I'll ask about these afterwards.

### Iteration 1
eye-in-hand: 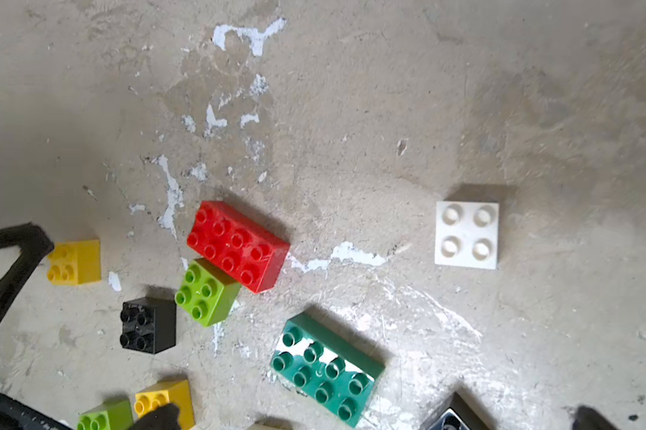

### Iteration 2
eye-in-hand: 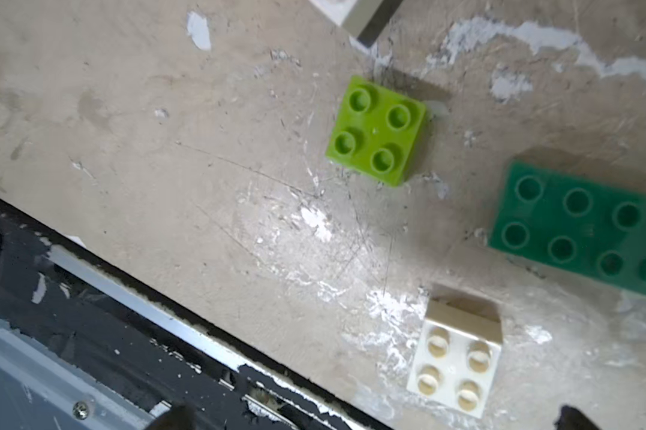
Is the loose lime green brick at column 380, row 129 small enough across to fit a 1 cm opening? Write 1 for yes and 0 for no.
0
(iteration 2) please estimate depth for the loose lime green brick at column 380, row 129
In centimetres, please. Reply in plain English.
The range from the camera to the loose lime green brick at column 380, row 129 is 15.5 cm.
